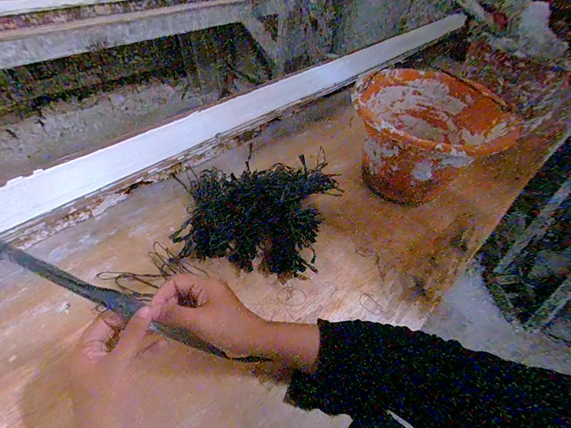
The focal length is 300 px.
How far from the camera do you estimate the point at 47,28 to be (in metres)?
1.003

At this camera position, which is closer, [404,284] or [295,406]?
[295,406]

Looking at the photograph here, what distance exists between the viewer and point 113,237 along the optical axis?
47.0cm

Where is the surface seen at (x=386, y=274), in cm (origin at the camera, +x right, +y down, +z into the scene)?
(15.4, 9.2, 46.1)

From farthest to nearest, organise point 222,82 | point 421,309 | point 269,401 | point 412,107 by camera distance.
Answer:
1. point 222,82
2. point 412,107
3. point 421,309
4. point 269,401

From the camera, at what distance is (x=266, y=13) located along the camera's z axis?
1615 mm

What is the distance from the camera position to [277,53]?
1.798 meters

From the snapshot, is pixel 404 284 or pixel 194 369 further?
pixel 404 284

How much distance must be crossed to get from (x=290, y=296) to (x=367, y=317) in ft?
0.354

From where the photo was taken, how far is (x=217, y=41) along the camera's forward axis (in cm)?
197.3

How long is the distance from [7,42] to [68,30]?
0.176m

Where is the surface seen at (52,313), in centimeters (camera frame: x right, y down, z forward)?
(-29.4, 12.6, 38.1)

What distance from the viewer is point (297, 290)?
432 millimetres

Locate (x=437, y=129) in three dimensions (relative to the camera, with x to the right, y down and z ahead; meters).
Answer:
(0.300, -0.168, 0.598)

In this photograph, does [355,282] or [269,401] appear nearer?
[269,401]

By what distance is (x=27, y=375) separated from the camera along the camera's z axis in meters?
0.339

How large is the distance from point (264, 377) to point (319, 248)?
0.198 metres

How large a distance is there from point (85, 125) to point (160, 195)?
6.386 ft

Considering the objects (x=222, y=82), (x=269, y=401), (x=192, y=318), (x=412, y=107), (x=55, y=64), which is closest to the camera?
(x=192, y=318)

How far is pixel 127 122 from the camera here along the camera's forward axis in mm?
2171

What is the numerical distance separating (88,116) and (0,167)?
57.4 cm

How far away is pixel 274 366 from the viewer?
35.4 cm

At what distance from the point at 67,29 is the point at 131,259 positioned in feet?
3.354
